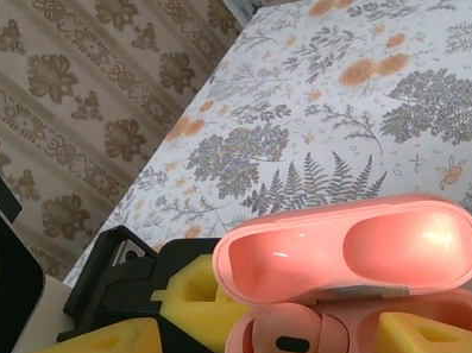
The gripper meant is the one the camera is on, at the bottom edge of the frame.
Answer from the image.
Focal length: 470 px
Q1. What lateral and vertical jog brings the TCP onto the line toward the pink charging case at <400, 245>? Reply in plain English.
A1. The horizontal and vertical correction to target the pink charging case at <400, 245> is 2.8 cm to the right and 1.2 cm up.

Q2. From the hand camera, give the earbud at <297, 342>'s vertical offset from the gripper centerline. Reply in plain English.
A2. In the wrist view, the vertical jog that puts the tool tip in line with the earbud at <297, 342> is 0.4 cm down.

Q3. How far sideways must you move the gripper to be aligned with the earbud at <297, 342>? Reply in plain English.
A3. The sideways correction needed to align the end effector with the earbud at <297, 342> is 0.6 cm to the right.

